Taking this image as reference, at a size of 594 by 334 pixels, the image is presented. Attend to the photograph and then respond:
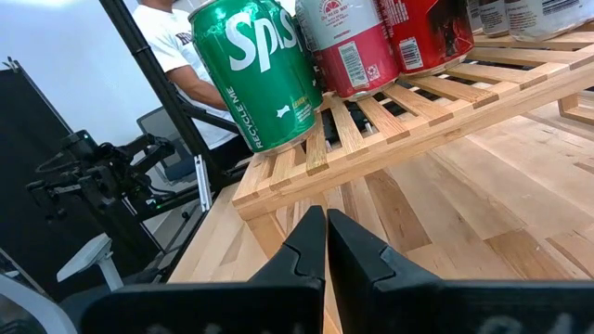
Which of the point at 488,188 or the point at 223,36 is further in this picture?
the point at 488,188

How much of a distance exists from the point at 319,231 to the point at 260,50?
0.177 meters

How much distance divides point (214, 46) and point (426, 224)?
296 millimetres

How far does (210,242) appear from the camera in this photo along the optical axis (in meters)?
0.567

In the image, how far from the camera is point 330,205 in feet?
1.614

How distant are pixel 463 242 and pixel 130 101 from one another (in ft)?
10.962

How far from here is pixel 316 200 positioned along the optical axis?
1.670ft

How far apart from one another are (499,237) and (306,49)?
27.3cm

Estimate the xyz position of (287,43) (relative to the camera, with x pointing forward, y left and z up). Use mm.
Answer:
(258, 14, 106)

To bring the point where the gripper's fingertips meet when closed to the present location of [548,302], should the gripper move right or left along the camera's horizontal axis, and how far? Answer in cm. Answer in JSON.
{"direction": "right", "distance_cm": 1.8}

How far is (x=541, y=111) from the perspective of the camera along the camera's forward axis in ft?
1.520

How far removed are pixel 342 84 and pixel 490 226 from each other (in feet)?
0.701

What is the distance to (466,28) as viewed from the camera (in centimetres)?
25.4

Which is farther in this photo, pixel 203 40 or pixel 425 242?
pixel 425 242

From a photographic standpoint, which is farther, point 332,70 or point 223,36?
point 332,70

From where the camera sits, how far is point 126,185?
0.847m

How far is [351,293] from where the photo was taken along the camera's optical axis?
0.237ft

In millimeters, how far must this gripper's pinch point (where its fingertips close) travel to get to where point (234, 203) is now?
115

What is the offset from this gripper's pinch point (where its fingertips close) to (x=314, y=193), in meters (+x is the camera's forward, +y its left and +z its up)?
(0.095, 0.003, 0.000)

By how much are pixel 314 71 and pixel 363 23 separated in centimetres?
7.3

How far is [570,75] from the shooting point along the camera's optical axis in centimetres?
17.0

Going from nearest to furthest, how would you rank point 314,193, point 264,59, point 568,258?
point 314,193
point 264,59
point 568,258

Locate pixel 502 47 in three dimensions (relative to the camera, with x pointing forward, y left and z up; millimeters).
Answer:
(268, -179, 106)

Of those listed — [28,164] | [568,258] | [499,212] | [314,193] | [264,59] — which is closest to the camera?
[314,193]

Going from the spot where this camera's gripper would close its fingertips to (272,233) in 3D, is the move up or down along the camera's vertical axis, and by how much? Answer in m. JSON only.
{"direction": "down", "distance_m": 0.030}

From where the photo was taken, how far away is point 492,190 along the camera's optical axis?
1.175ft

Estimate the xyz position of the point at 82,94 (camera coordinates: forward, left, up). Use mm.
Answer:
(2537, 1884, 613)
